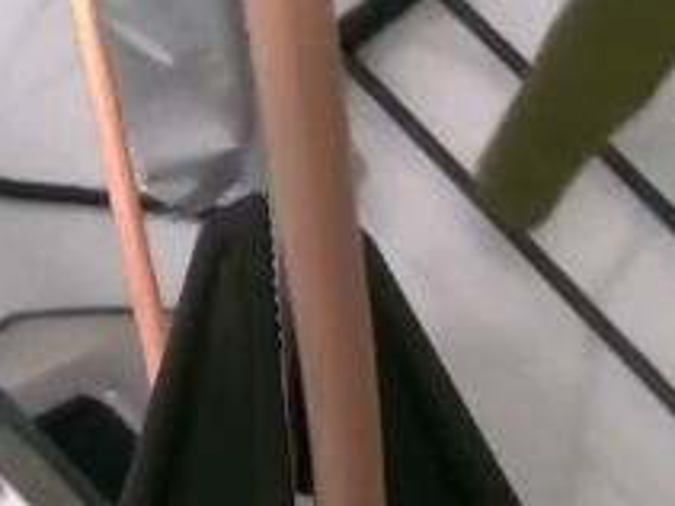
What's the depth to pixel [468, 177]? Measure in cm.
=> ~114.0 cm
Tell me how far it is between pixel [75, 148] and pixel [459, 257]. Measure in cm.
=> ~43.3 cm
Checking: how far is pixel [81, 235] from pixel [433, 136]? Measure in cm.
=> ~39.8 cm
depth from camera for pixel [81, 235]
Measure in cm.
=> ~109.9 cm
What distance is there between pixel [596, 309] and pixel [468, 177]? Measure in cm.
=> ~18.9 cm
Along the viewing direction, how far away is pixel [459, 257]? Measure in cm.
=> ~112.5 cm
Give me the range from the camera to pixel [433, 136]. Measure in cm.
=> ~116.1 cm
